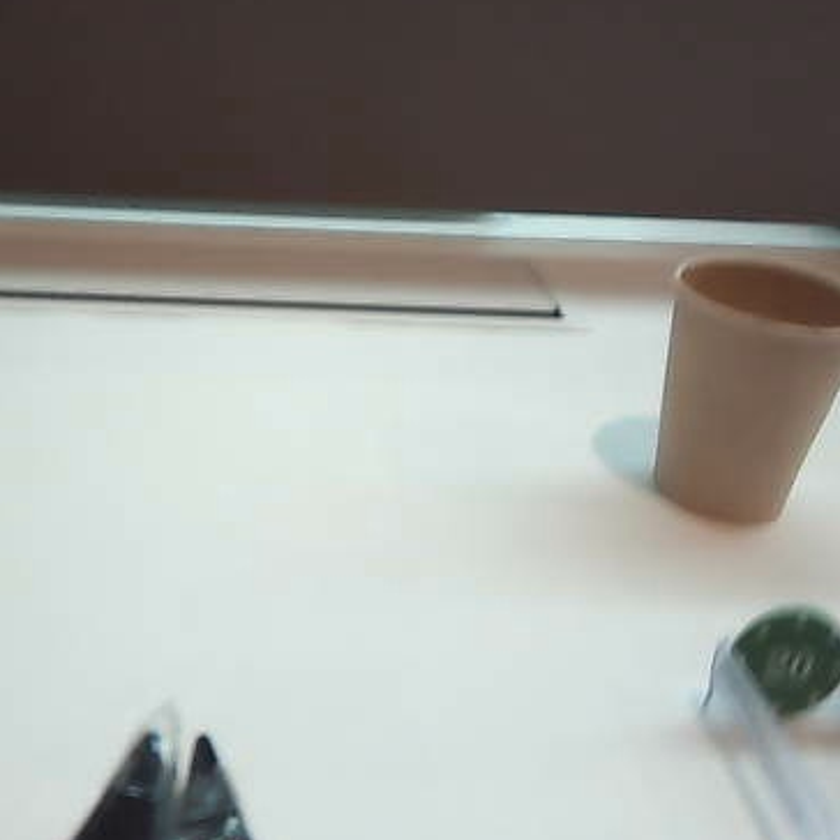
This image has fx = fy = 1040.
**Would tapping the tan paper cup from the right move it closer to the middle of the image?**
Yes

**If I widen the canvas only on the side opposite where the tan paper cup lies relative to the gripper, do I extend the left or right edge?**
Left

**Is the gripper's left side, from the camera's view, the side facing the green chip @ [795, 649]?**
No

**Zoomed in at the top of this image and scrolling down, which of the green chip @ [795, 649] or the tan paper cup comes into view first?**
The tan paper cup

